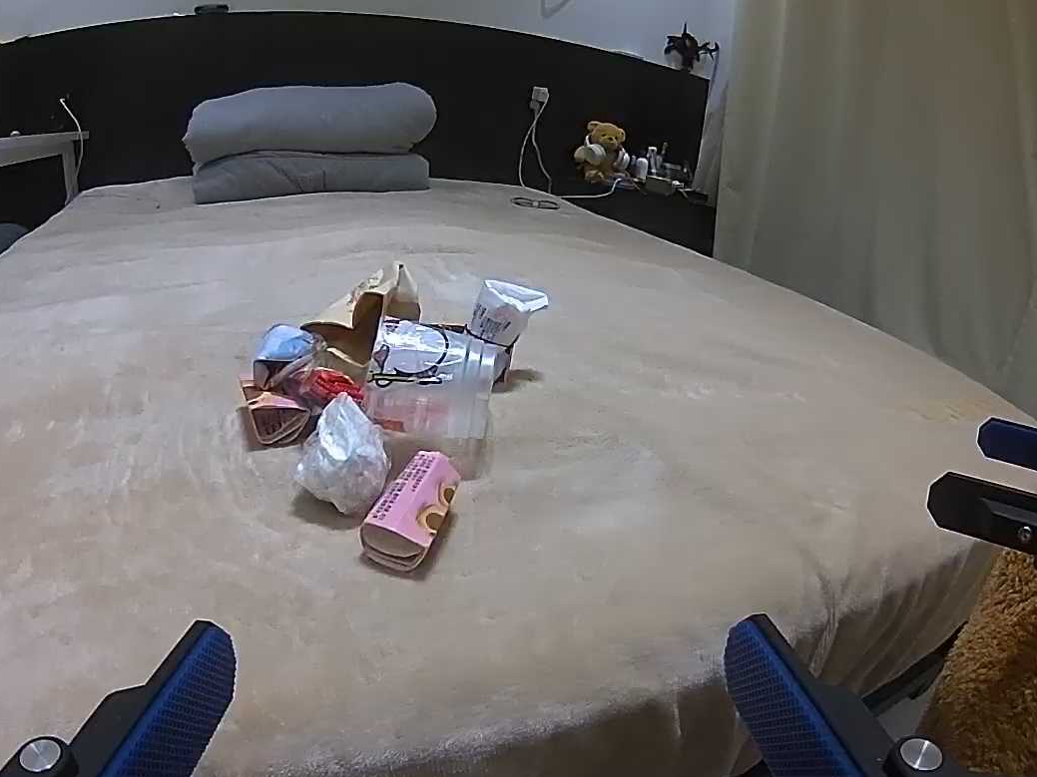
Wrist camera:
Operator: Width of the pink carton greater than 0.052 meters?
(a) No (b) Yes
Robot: a
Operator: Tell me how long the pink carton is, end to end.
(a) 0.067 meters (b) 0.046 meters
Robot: a
